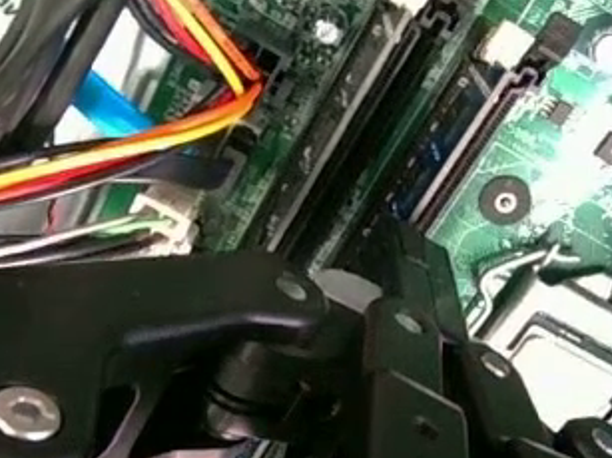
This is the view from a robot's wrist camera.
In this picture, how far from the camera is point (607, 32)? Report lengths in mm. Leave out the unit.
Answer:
166
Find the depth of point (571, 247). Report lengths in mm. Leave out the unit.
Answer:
185
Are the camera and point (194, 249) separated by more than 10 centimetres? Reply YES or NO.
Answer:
YES
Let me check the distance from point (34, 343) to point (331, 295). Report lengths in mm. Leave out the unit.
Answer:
58
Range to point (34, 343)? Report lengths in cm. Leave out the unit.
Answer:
8.3
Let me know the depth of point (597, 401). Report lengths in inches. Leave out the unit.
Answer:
7.7
